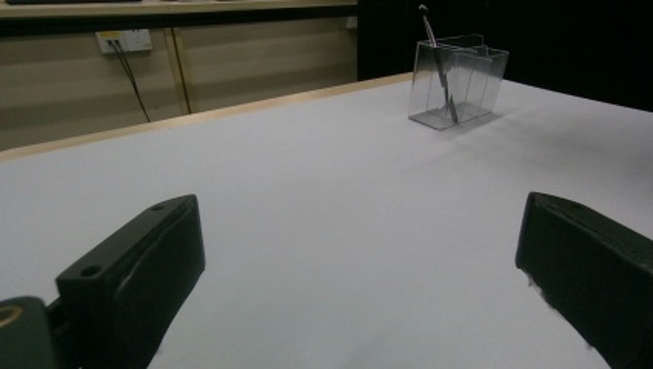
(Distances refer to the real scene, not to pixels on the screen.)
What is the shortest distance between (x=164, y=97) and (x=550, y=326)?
1536mm

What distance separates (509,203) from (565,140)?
189mm

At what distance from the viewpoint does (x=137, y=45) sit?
1.26 metres

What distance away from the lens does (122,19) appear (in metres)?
0.91

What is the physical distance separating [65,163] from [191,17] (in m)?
0.83

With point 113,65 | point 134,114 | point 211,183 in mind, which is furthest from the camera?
point 134,114

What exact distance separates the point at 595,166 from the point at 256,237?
358 mm

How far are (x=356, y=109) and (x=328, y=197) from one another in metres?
0.23

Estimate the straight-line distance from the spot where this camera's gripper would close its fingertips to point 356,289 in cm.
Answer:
11.6

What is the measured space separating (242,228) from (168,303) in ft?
0.64

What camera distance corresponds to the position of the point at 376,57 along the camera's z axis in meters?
1.41

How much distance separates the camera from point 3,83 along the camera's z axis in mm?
1095

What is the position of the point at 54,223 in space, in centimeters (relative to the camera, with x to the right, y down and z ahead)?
(-21.8, 3.1, 26.5)

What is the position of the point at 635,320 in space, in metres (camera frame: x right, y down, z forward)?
(0.057, 0.025, 0.061)

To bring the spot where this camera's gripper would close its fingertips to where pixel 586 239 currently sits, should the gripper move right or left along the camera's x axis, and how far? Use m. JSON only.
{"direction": "right", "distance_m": 0.045}

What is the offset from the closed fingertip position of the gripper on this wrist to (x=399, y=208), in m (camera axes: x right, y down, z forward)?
(0.053, 0.012, 0.175)

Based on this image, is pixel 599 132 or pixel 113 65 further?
pixel 113 65

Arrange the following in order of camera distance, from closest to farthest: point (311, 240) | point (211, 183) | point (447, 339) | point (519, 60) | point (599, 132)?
1. point (447, 339)
2. point (311, 240)
3. point (211, 183)
4. point (599, 132)
5. point (519, 60)

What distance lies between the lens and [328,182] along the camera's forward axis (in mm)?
322

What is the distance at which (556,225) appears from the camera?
0.254 feet

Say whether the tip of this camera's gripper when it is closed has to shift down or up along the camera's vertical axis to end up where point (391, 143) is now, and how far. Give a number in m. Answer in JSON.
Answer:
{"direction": "up", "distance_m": 0.057}

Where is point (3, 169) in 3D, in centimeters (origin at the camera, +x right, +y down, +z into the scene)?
(-32.6, -1.6, 33.6)

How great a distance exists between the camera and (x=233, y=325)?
0.19 m

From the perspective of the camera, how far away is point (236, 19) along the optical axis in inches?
43.35

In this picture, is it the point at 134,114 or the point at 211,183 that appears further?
the point at 134,114

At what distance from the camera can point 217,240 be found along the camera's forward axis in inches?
9.87

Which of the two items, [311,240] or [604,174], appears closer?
[311,240]
